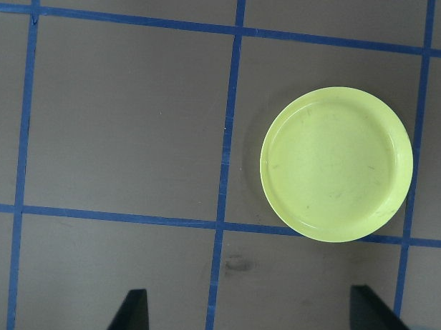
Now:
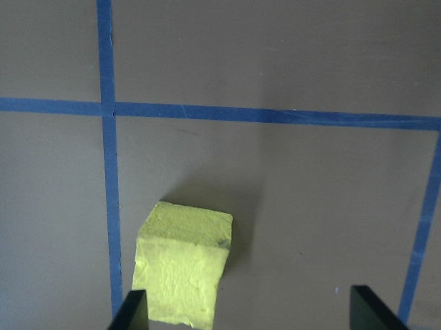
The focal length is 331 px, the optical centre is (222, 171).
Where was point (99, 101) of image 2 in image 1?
[13, 204]
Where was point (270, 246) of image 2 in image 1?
[117, 300]
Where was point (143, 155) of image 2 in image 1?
[37, 238]
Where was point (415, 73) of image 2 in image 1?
[198, 197]
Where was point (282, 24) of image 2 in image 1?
[123, 167]
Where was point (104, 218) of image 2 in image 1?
[7, 279]
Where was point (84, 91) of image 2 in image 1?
[4, 197]
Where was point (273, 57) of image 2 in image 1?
[119, 184]
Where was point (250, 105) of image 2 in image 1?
[105, 210]
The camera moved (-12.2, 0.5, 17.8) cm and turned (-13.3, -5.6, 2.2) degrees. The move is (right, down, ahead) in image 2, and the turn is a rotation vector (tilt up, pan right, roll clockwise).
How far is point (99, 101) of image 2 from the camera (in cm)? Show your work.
Same point in image 1: (13, 204)
Lens distortion: small
With the camera's turn undone = (13, 204) rotated by (13.3, 5.6, -2.2) degrees = (55, 134)
Disparity in x = 55 - 99 = -44 px
Pixels from centre = 55 - 222 = -167 px
Depth = (focal length * move right - pixels from centre * move ahead) / disparity = (331 * (-12.2) - (-167) * 17.8) / (-44) = (-4038.2 - (-2972.6)) / (-44) = -1065.6 / (-44) = 24.2 cm
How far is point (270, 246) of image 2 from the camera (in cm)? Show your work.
Same point in image 1: (117, 300)
Lens distortion: small
With the camera's turn undone = (117, 300) rotated by (13.3, 5.6, -2.2) degrees = (160, 218)
Disparity in x = 160 - 270 = -110 px
Pixels from centre = 160 - 222 = -62 px
Depth = (focal length * move right - pixels from centre * move ahead) / disparity = (331 * (-12.2) - (-62) * 17.8) / (-110) = (-4038.2 - (-1103.6)) / (-110) = -2934.6 / (-110) = 26.7 cm
